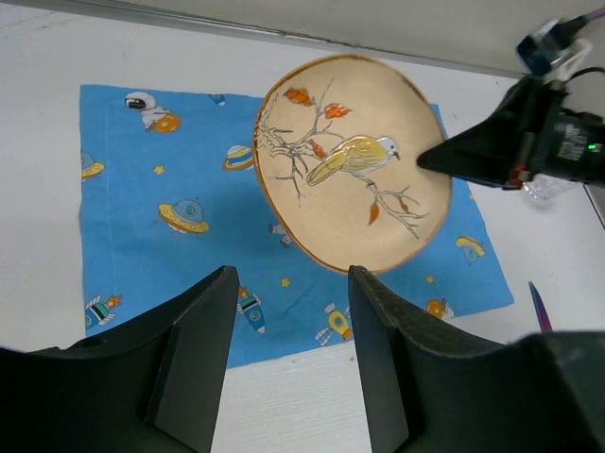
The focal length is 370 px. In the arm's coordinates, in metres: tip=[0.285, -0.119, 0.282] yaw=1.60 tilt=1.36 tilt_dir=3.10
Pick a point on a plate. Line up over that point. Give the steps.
Plate: at (343, 127)
Going straight down, the gripper lands at: (217, 357)
Offset right in the image: about 0.075 m
Offset up in the image: about 0.179 m
Image right, in the arm's axes = (cos(yaw), sin(yaw)) = (cos(1.60), sin(1.60)) = (-0.029, 1.000)
Image up, in the arm's axes = (-sin(yaw), cos(yaw)) = (-1.000, -0.029)
Move = offset right * image right + offset up * image up = 0.075 * (-0.029, 1.000) + 0.179 * (-1.000, -0.029) = (-0.181, 0.070) m
New position = tip + move = (0.285, -0.119) + (-0.181, 0.070) = (0.104, -0.049) m
Length of the move = sqrt((-0.181)^2 + 0.070^2) = 0.194 m
Lined up before the move (within 0.02 m)? 0.194 >= 0.02, so no
